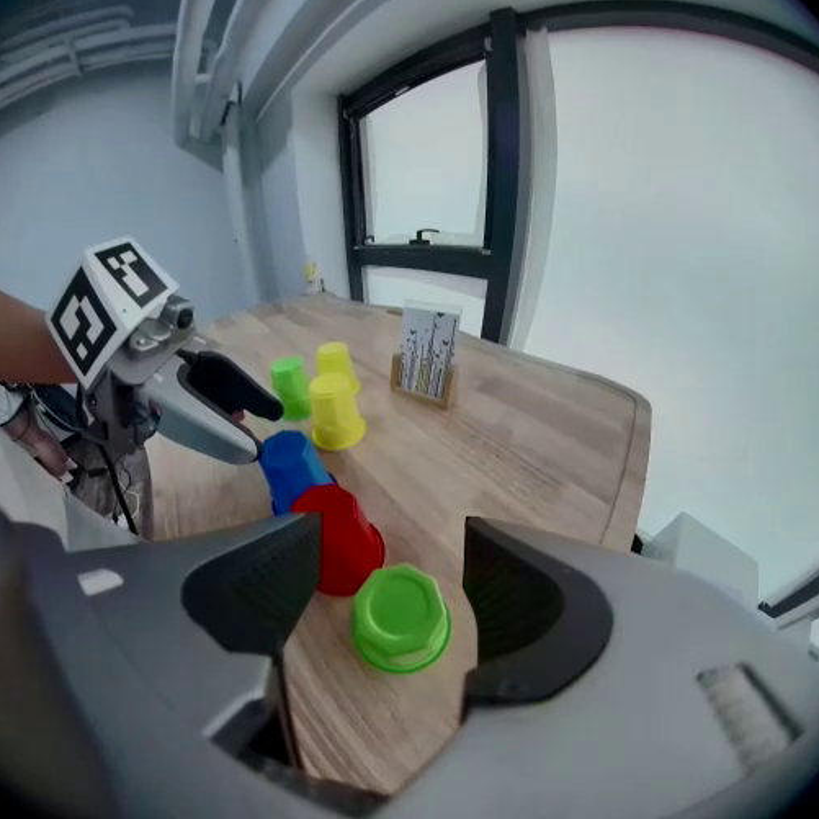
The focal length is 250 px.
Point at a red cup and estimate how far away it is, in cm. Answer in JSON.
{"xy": [350, 545], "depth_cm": 15.3}
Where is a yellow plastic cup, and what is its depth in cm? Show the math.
Position in the image: (340, 425)
Edge pixels: (336, 373), (340, 448)
Size in pixels = √((340 − 336)² + (448 − 373)²) = 75 px
Actual size ≈ 9.4 cm
Distance from the camera = focal length × actual size / size in pixels = 250 × 9.4 / 75 = 31.3 cm
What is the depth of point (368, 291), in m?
1.431
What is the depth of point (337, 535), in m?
0.149
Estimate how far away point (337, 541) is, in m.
0.149
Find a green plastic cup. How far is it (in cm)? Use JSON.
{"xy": [288, 370], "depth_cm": 32.5}
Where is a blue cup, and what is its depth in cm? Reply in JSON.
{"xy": [288, 460], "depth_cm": 19.2}
